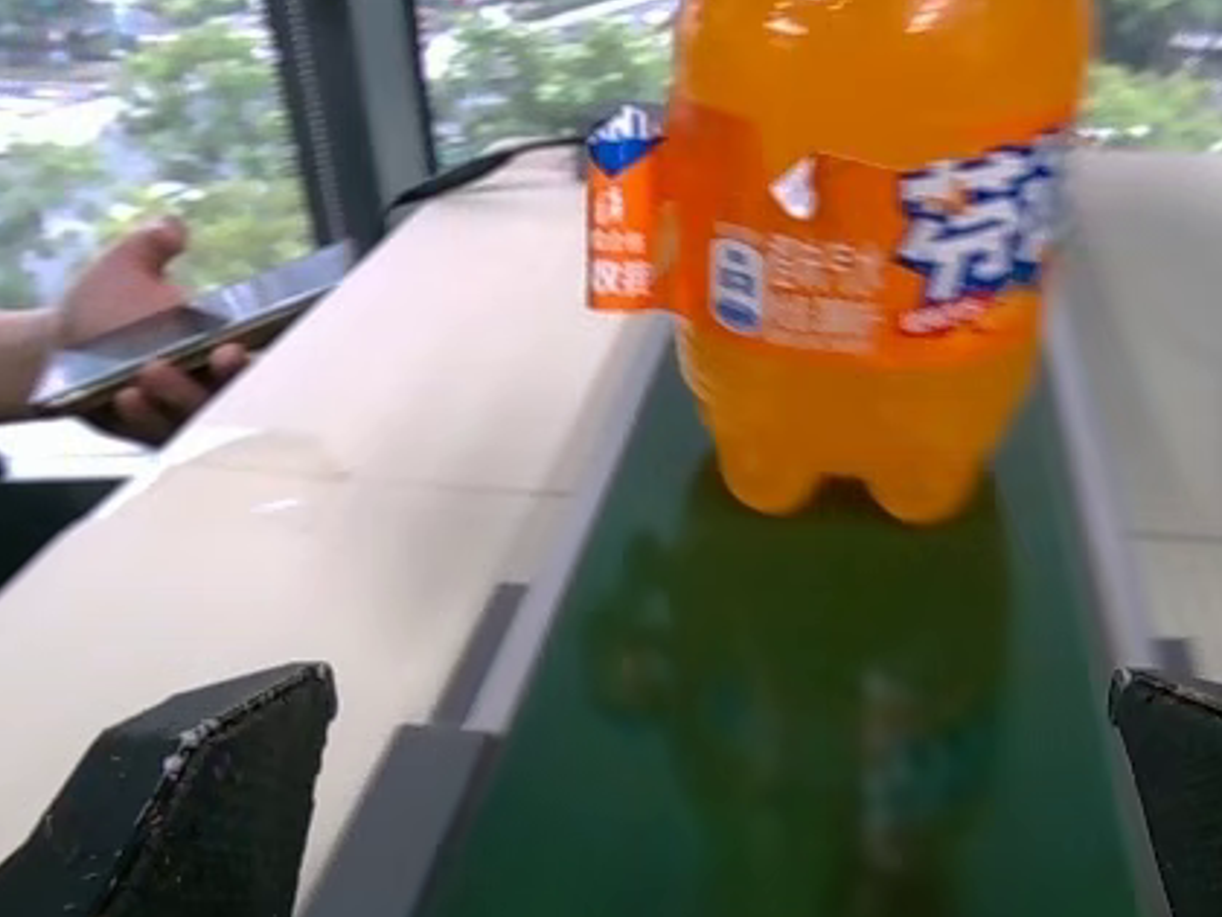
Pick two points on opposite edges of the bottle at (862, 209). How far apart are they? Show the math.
Actual size ~ 6.4 cm
Opposite edges: (674, 198), (1054, 222)
Size in pixels = sqrt((1054 - 674)**2 + (222 - 198)**2) = 381 px
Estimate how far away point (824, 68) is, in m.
0.176
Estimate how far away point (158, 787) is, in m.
0.069
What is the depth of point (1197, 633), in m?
0.269
